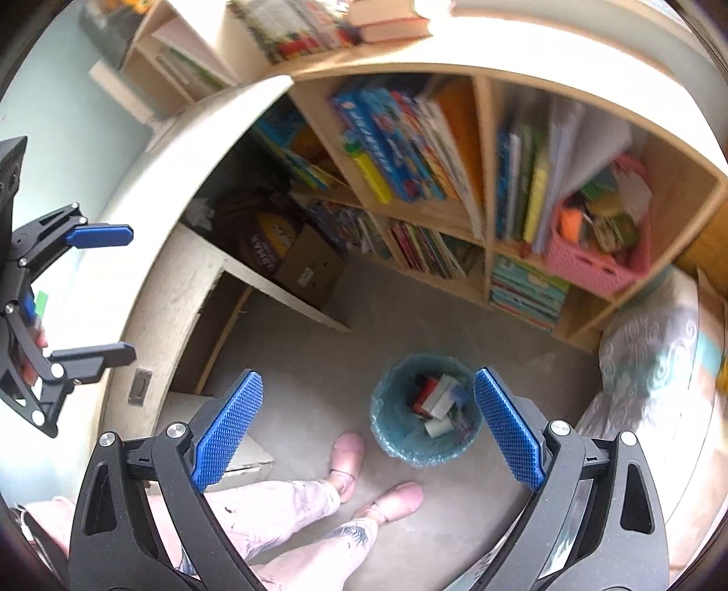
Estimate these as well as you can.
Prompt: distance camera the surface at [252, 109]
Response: about 26.2 centimetres

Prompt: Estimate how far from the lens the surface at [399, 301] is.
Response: about 91.6 centimetres

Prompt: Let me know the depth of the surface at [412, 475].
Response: about 70.1 centimetres

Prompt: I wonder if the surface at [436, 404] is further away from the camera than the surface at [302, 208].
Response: no

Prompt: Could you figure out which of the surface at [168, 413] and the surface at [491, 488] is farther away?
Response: the surface at [168, 413]

